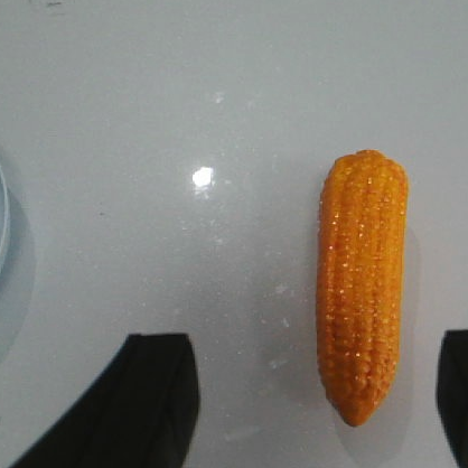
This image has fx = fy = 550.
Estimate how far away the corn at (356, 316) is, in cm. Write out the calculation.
True size ≈ 13.6 cm
Endpoints: (351, 424), (366, 150)
Size in pixels = √((366 - 351)² + (424 - 150)²) = 274 px
Distance from the camera = focal length × true size / size in pixels = 550 × 13.6 / 274 = 27.3 cm
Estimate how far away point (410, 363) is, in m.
0.281
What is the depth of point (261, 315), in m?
0.292
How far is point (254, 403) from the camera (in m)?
0.272
